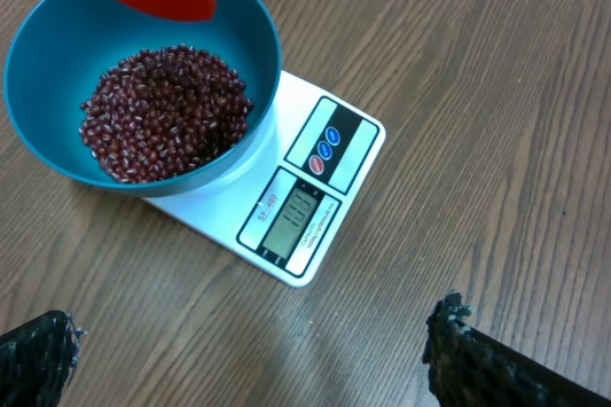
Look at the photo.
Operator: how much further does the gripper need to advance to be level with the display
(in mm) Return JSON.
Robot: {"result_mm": 167}
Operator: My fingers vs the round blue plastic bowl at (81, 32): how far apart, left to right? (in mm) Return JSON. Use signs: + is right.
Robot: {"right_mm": -124}
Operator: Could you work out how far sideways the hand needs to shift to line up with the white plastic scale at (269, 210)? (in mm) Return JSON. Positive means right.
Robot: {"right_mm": 11}
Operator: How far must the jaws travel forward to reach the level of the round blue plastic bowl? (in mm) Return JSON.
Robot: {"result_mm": 221}
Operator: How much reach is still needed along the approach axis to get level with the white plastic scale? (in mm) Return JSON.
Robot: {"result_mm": 175}
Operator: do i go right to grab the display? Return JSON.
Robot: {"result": true}
